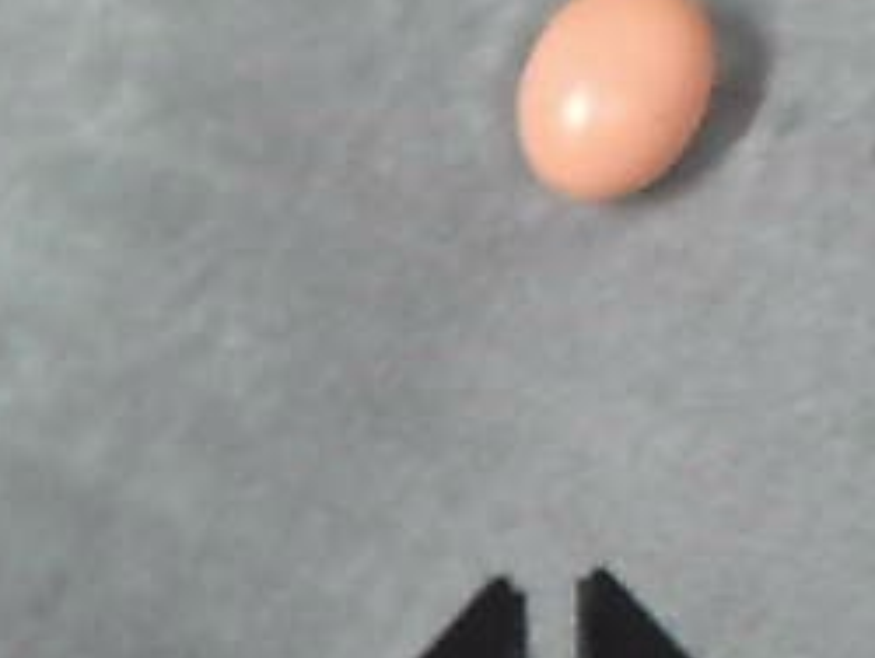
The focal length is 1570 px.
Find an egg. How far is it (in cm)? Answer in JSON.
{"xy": [621, 75], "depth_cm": 36.0}
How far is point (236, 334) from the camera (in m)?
0.403
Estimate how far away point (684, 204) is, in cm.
38.3
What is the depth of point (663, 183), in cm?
38.7
